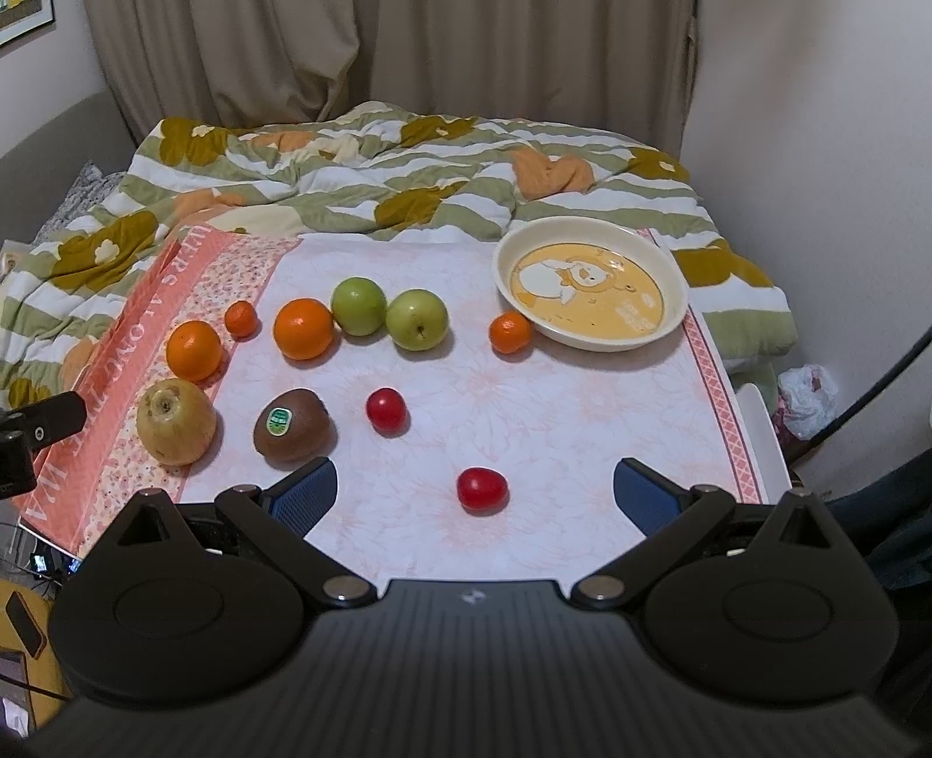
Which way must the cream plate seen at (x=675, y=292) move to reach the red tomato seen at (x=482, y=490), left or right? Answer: left
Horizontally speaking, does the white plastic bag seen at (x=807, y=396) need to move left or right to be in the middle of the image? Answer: left
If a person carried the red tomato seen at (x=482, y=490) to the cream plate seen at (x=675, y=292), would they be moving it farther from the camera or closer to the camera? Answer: farther
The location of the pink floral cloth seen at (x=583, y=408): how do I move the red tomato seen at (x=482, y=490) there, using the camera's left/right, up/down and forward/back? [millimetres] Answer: right by 86 mm / up by 47 mm / forward by 69 mm
